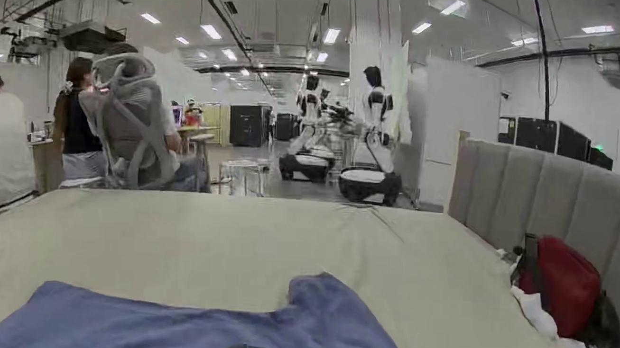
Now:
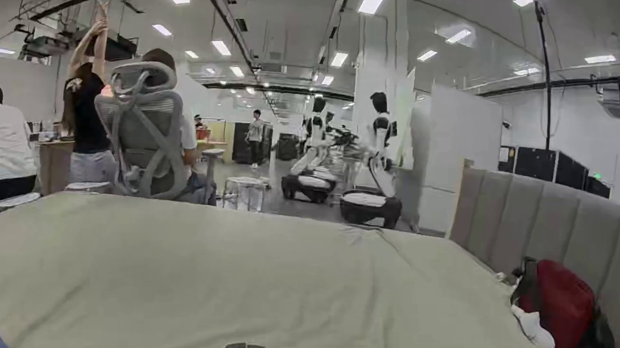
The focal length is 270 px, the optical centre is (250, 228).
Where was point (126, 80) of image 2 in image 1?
[105, 73]
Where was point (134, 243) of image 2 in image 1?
[120, 237]
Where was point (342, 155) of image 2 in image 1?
[340, 132]
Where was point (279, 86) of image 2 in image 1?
[273, 66]
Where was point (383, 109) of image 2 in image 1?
[377, 83]
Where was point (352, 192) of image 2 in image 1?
[350, 170]
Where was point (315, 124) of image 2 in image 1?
[309, 102]
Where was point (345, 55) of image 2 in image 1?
[337, 31]
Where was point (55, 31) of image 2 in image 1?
[42, 30]
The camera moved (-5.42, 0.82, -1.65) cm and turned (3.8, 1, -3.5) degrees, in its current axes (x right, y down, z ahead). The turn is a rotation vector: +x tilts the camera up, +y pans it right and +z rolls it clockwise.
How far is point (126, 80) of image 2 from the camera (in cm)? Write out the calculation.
Same point in image 1: (105, 73)
Lens distortion: too large to triangulate
Depth by eye ~ 105.9 cm
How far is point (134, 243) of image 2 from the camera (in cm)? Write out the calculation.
Same point in image 1: (120, 237)
Lens distortion: too large to triangulate
Depth by eye ~ 70.1 cm
